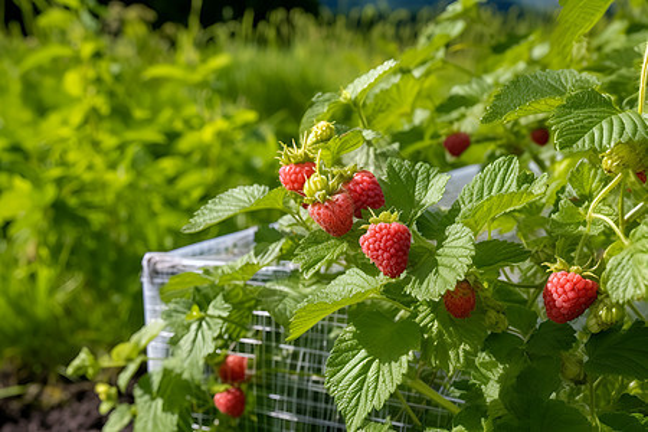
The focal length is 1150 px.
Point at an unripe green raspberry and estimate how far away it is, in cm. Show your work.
Position in the image: (604, 316)
Opposite edges: (588, 326), (621, 306)
Span in pixels = sqrt((621 - 588)^2 + (326 - 306)^2) = 39 px
Physical span ≈ 1.5 cm
Depth = focal length * physical span / span in pixels = 1150 * 1.5 / 39 = 44.2 cm
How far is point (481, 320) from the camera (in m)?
0.478
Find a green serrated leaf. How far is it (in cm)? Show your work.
Position in the image: (536, 94)
Opposite edges: (481, 120), (589, 75)
Span in pixels = sqrt((589 - 481)^2 + (120 - 75)^2) = 117 px
Physical span ≈ 4.8 cm
Depth = focal length * physical span / span in pixels = 1150 * 4.8 / 117 = 47.2 cm
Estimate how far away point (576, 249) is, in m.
0.490
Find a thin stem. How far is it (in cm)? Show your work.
Position in the image: (594, 209)
Opposite edges: (575, 264), (619, 173)
Span in pixels = sqrt((619 - 575)^2 + (264 - 173)^2) = 101 px
Physical span ≈ 4.0 cm
Depth = focal length * physical span / span in pixels = 1150 * 4.0 / 101 = 45.5 cm
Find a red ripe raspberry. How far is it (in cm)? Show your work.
Position in the image: (388, 246)
Opposite edges: (378, 223), (399, 275)
Span in pixels = sqrt((399 - 378)^2 + (275 - 223)^2) = 56 px
Physical span ≈ 2.2 cm
Depth = focal length * physical span / span in pixels = 1150 * 2.2 / 56 = 45.2 cm
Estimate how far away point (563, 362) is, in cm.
48.4
